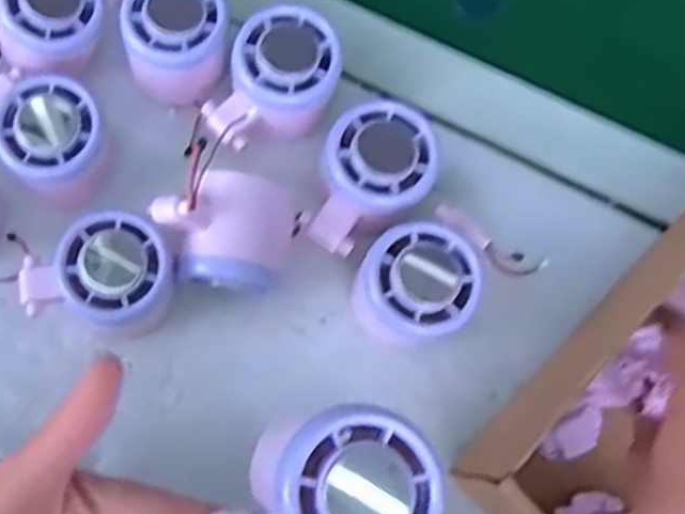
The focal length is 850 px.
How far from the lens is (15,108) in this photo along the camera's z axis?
15.88 inches

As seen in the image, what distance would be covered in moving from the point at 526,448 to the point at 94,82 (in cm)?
29.6

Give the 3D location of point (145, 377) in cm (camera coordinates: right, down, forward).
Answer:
(-10.3, 6.4, 43.6)

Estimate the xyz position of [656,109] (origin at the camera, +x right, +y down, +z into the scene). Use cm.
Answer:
(29.4, -14.1, 87.1)

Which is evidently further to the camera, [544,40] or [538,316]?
[544,40]

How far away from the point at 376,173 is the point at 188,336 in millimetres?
128

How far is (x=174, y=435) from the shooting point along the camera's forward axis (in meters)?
0.44

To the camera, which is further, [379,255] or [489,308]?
[489,308]

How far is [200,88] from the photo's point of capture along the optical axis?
0.45 metres

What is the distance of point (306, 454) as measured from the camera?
0.28 meters

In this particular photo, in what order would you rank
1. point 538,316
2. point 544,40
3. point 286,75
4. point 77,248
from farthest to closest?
point 544,40 > point 538,316 > point 286,75 > point 77,248

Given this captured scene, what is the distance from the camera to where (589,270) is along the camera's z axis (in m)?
0.48

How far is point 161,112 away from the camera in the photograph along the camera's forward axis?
47.5 centimetres

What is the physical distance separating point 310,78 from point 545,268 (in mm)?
162

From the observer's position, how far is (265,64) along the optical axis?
43.0 cm

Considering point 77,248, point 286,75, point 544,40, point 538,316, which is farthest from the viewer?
point 544,40

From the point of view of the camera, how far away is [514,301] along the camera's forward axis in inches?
18.70

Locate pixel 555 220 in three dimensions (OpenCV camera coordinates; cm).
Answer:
(11.3, -2.0, 48.6)

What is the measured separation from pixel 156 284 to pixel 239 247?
45mm

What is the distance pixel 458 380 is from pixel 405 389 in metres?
0.03

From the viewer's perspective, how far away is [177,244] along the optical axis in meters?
0.42

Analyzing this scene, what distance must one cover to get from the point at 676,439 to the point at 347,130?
19.6 cm
